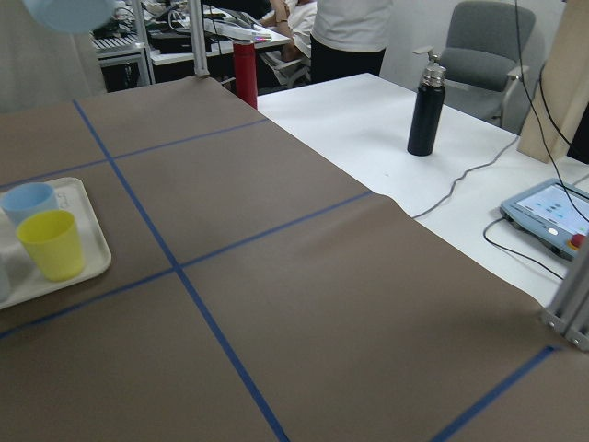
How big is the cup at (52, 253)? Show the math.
Real span ~ 10.3 cm
Opposite edges: (42, 212), (59, 280)
Span in pixels = sqrt((59 - 42)**2 + (280 - 212)**2) = 70 px
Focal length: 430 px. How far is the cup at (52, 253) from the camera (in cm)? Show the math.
Distance from the camera = focal length * real span / span in pixels = 430 * 10.3 / 70 = 63.3 cm
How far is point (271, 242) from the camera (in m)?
0.702
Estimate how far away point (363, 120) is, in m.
1.341
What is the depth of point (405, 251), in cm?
68.5
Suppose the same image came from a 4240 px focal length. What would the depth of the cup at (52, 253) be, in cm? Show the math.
Distance from the camera = focal length * real span / span in pixels = 4240 * 10.3 / 70 = 623.9 cm
